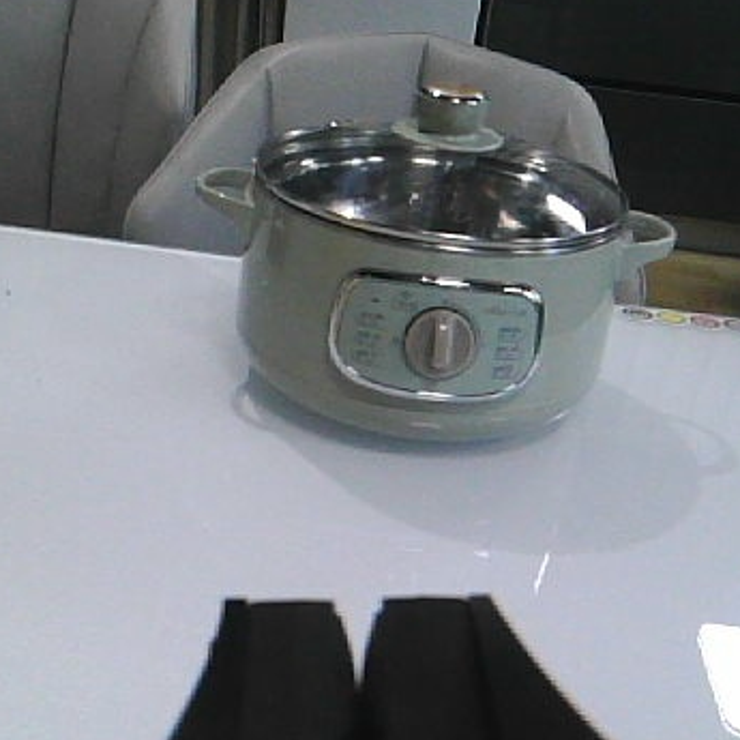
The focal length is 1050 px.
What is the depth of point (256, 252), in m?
0.644
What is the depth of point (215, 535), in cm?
55.1
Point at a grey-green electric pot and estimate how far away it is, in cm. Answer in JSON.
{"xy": [427, 282], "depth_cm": 57.6}
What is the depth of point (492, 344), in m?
0.590
